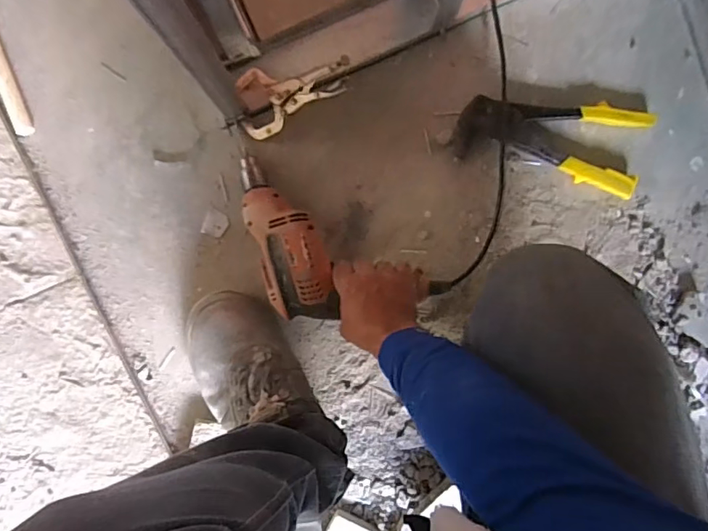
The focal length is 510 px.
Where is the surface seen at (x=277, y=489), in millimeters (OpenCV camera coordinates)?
(-60, 177, 387)

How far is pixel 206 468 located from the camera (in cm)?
34.1

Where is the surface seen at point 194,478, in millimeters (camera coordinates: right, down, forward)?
(-103, 138, 318)

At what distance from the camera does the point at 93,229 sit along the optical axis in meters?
0.674

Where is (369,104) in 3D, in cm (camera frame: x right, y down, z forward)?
(2.1, -20.4, 68.1)

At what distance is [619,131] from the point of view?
684mm

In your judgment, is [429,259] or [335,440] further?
[429,259]

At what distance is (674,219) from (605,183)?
4.46 inches

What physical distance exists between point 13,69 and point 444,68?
0.542m

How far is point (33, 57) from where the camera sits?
674mm

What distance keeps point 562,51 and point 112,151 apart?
0.593 meters

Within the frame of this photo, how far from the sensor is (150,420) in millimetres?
659

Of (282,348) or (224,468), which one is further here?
(282,348)

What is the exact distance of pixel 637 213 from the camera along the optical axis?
0.689 m

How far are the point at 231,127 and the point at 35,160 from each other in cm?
25.1

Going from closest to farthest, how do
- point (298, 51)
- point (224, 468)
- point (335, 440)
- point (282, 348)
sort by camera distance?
1. point (224, 468)
2. point (335, 440)
3. point (282, 348)
4. point (298, 51)

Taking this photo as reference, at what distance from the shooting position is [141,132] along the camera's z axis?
0.680 metres

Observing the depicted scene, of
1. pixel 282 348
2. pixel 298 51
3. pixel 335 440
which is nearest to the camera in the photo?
pixel 335 440

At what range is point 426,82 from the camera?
68.2 centimetres

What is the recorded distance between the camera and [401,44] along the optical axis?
69.7 centimetres

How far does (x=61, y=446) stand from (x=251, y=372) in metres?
0.285

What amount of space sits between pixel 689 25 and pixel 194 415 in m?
0.822
